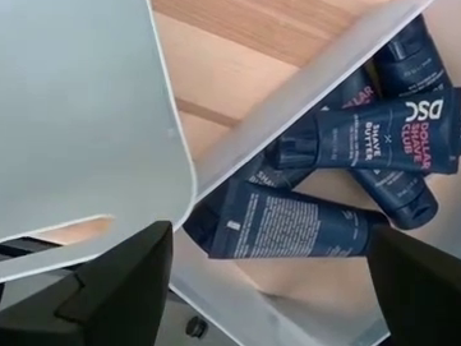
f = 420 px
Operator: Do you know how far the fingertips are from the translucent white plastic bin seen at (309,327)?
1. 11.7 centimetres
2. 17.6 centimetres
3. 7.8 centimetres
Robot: 2. 17.6 centimetres
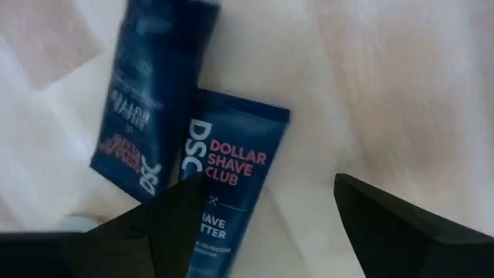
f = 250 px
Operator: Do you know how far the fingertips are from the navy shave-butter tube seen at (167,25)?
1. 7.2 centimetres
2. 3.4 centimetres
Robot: 1. 7.2 centimetres
